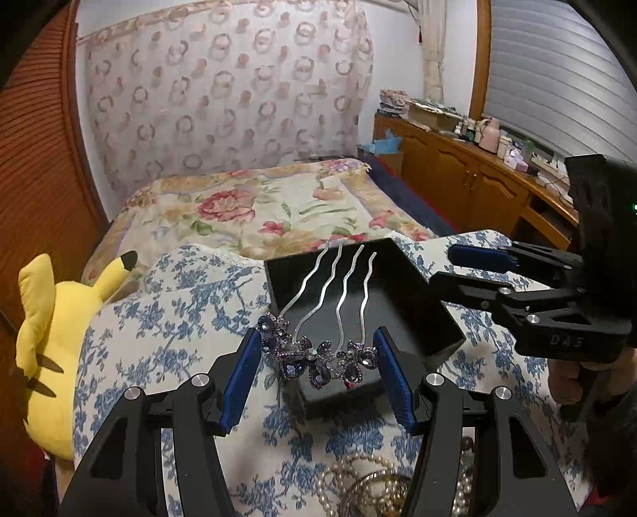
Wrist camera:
### Report the depth value at point x=251, y=156. No need to be exact. Spell it out.
one hundred seventy-eight centimetres

### Quick check: how far is point x=247, y=280 from point x=221, y=106? No need to be exact. Spell it out.
one hundred eighty-one centimetres

### By what amount is point x=221, y=106 deeper than point x=247, y=280? No need to be exact. Spell it out.
one hundred sixteen centimetres

